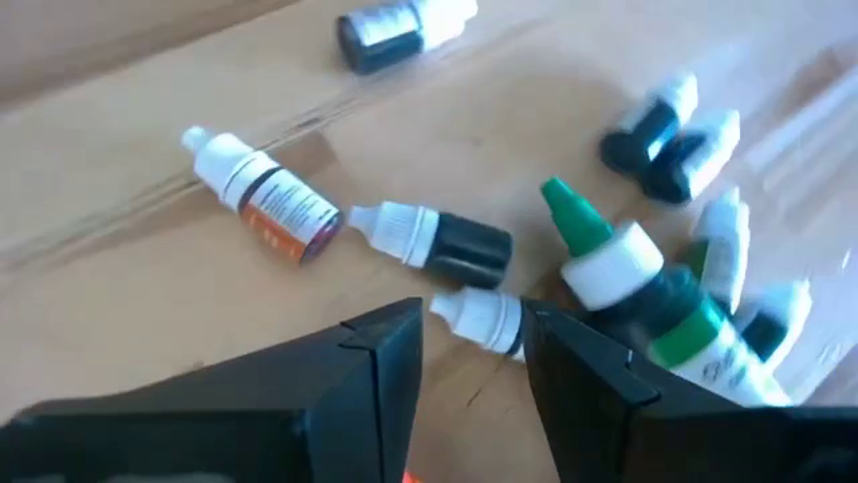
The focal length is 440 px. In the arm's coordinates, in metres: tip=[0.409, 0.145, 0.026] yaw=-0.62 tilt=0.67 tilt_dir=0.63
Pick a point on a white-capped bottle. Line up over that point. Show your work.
White-capped bottle: at (484, 319)
Spot straight below the gripper: (461, 324)
Error right in the image: about 0.007 m
Error up in the image: about 0.002 m
Image right, in the arm's axes = (cos(yaw), sin(yaw)) = (cos(-0.62), sin(-0.62)) = (0.814, -0.581)
Image up, in the arm's axes = (-sin(yaw), cos(yaw)) = (0.581, 0.814)
Move = error right * image right + error up * image up = 0.007 * (0.814, -0.581) + 0.002 * (0.581, 0.814) = (0.007, -0.002) m
New position = tip + move = (0.409, 0.145) + (0.007, -0.002) = (0.416, 0.143) m
Length of the move = sqrt(0.007^2 + (-0.002)^2) = 0.007 m
Lined up before moving (within 0.02 m)? 0.007 < 0.02, so yes
